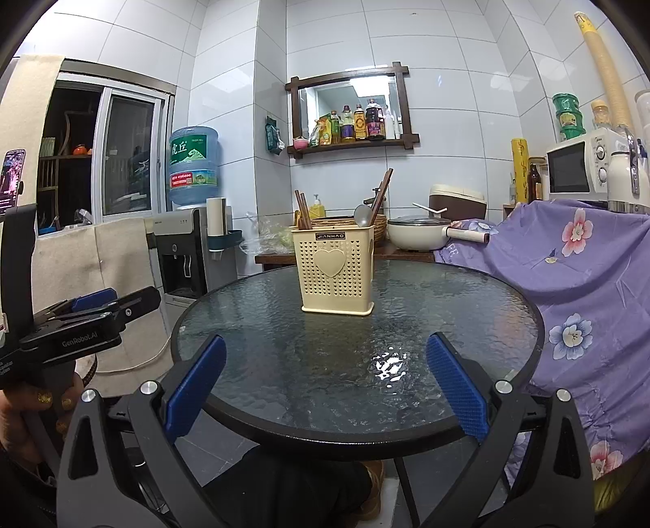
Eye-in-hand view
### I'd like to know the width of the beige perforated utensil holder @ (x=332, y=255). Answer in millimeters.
about 134 millimeters

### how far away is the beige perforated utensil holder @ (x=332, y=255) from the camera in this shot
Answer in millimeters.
about 430 millimeters

